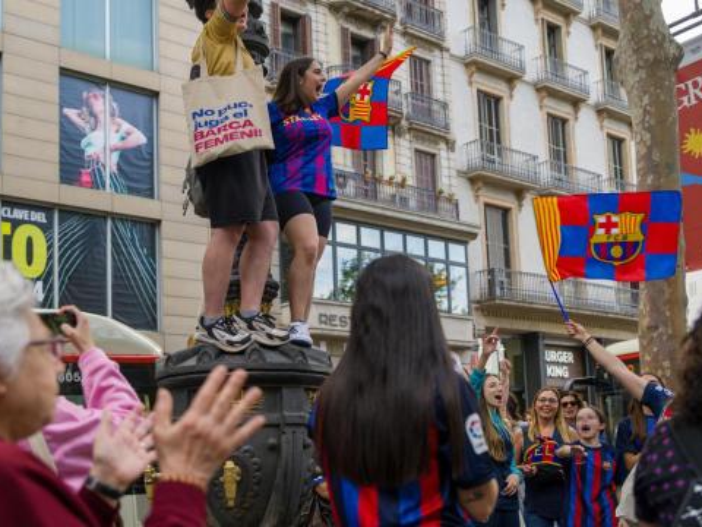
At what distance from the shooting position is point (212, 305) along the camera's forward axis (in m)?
5.63

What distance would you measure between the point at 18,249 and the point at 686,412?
18328 millimetres

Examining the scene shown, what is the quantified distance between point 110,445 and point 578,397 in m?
6.65

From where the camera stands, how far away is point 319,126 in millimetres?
5999

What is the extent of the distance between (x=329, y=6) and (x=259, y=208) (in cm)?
2408

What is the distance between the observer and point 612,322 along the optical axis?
116 feet

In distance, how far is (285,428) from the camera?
5428 mm

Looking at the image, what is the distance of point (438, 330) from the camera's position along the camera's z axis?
3070 mm

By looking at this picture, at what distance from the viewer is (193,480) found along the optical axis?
2094mm

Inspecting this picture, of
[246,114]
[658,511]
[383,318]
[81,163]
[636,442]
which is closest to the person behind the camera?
[658,511]

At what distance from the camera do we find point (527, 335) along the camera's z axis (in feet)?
107

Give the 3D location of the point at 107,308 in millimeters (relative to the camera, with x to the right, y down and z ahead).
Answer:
(-4904, 898, 20604)

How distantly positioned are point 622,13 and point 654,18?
402 millimetres

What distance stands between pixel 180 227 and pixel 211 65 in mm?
16711

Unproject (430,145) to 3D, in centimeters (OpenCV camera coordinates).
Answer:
(239, -353, 3074)

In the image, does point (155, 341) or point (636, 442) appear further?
point (155, 341)

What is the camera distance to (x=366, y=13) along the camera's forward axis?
96.5 feet

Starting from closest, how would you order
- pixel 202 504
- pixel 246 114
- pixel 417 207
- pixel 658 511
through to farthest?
pixel 202 504, pixel 658 511, pixel 246 114, pixel 417 207

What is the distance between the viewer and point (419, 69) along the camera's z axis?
1220 inches

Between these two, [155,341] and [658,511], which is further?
[155,341]

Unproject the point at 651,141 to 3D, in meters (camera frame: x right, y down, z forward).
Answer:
(3.47, -1.41, 11.84)

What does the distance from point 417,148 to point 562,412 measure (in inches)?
886

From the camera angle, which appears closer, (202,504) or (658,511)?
(202,504)
